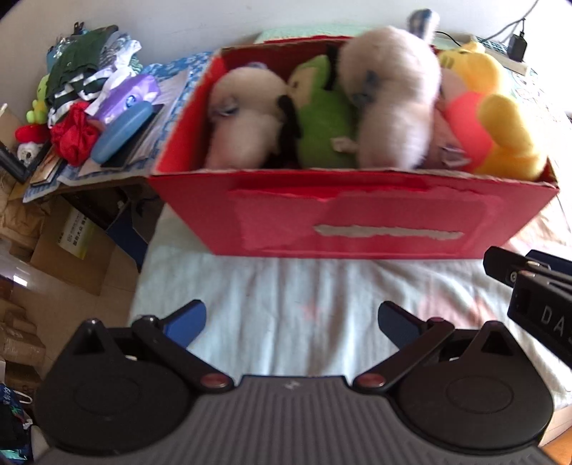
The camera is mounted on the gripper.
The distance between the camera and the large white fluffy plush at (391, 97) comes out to 0.134 m.
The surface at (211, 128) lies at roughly 0.228 m from the camera.
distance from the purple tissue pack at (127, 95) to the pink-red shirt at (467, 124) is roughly 0.566 m
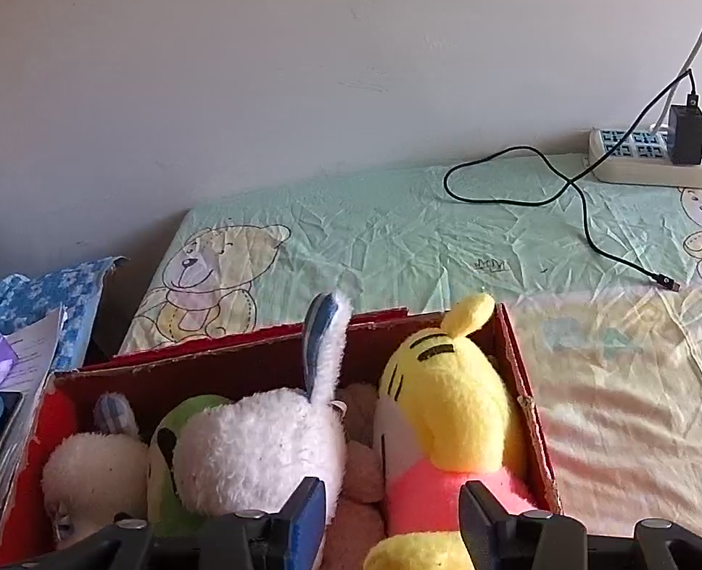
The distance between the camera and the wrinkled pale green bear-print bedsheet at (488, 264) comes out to 0.521 m.
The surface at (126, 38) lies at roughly 0.593 m from the camera.
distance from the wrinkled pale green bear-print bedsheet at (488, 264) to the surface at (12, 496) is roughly 0.450 m
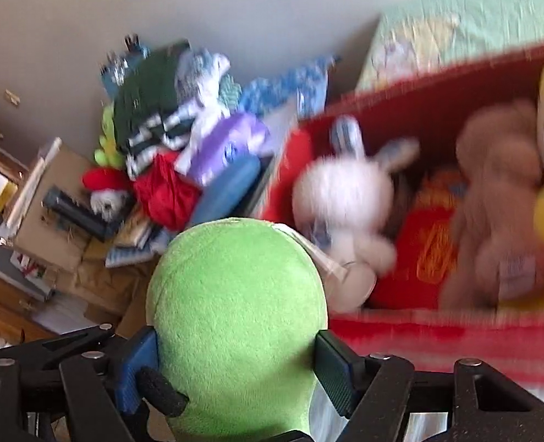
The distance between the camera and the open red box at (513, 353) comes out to 0.184 m.
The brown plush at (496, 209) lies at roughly 0.207 m from the camera.
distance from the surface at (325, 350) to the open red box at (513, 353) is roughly 0.135 m
